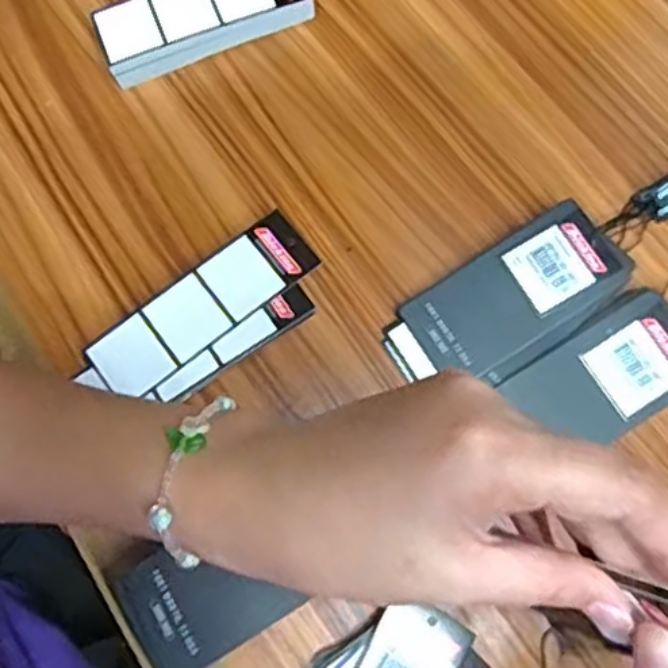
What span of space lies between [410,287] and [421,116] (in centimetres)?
10.5

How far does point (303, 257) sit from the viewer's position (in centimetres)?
40.7

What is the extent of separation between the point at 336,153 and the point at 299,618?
23.7 cm

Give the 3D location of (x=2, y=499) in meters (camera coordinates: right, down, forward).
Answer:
(-0.118, 0.057, 0.289)

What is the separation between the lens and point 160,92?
1.467ft

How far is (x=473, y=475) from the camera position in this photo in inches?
8.76

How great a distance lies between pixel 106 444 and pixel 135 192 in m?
0.200

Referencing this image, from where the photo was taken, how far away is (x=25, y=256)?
1.396 ft

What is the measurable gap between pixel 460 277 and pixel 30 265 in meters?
0.228

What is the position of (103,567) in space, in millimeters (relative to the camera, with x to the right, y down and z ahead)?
(-110, 107, 394)

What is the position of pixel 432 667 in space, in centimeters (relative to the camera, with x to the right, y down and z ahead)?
(4.0, 13.8, 37.4)

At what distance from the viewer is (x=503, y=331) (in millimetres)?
418

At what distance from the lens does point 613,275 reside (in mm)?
416

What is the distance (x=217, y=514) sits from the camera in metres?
0.255

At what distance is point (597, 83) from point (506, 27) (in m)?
0.062

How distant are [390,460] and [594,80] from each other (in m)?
0.325

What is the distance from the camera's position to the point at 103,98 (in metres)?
0.442

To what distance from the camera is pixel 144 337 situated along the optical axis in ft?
1.288
